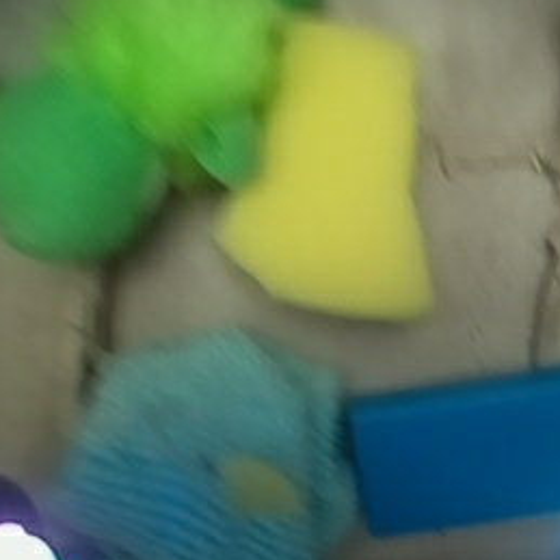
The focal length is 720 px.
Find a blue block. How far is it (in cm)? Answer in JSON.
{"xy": [498, 446], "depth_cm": 14.9}
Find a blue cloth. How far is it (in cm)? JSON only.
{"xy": [215, 498], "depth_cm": 12.1}
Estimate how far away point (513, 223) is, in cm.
16.0
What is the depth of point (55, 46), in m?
0.118
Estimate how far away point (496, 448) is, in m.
0.149
